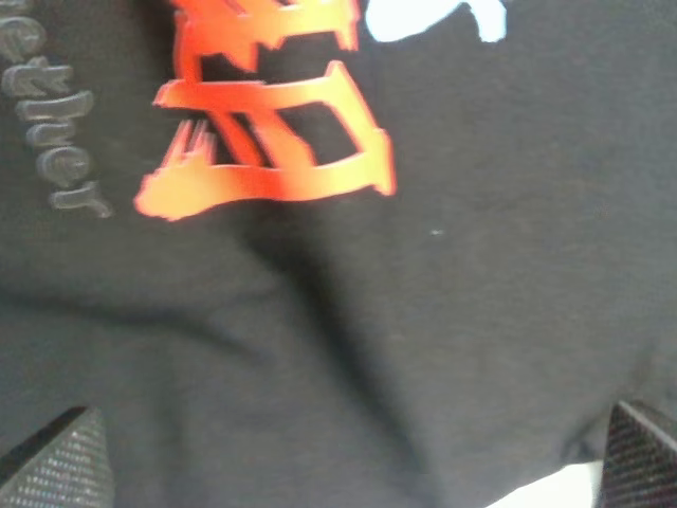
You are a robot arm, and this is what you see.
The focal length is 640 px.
From the camera's point of view, is the spot at (x=172, y=207) more than 7 cm away?
yes

distance from camera to the spot at (x=152, y=25)? Reply in plain English.
Roughly 13.6 cm from the viewpoint.

I want the depth gap: how far behind the spot at (x=37, y=108) is the spot at (x=512, y=42)? Reply in plain English.
That's about 2.4 cm.

Along the optical axis, what's the offset from the spot at (x=459, y=97) to the spot at (x=635, y=234)? Reply in plain English.
Around 2.8 cm, I think.

Say how far the spot at (x=172, y=207) is from the spot at (x=635, y=234). Reply in plain English.
About 12.9 cm, straight-line.

Estimate the distance from the camera to the spot at (x=278, y=47). Reply in plain English.
Close to 14.5 cm.

Compute the norm of the vector from the spot at (x=152, y=25) to the spot at (x=278, y=47). Reply in plain English.
They're about 2.7 cm apart.

